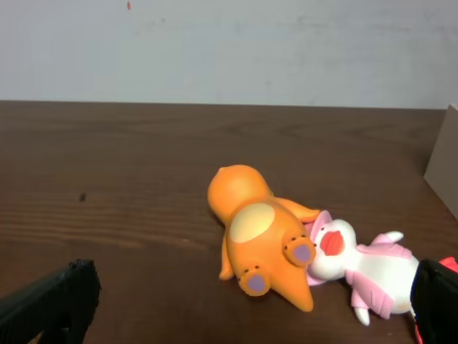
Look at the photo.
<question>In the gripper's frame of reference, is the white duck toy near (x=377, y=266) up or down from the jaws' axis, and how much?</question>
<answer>115mm down.</answer>
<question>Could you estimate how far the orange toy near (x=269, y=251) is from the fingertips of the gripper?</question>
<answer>154mm.</answer>
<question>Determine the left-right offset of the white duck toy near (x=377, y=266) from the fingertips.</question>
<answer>99mm to the right.</answer>
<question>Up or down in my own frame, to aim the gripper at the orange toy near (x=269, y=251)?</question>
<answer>Down.</answer>
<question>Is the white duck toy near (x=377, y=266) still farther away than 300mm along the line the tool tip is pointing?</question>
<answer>Nope.</answer>
